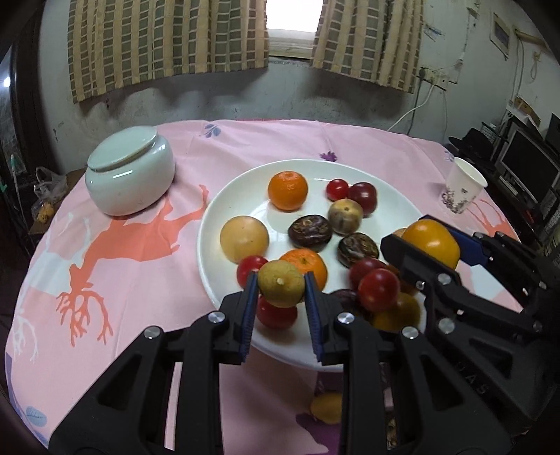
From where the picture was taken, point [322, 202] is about 266 mm away.
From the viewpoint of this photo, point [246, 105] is 808 mm away.
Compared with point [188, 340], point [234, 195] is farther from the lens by 174 mm.
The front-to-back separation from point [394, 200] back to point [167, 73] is 301 mm.
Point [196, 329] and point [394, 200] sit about 269 mm from each other.
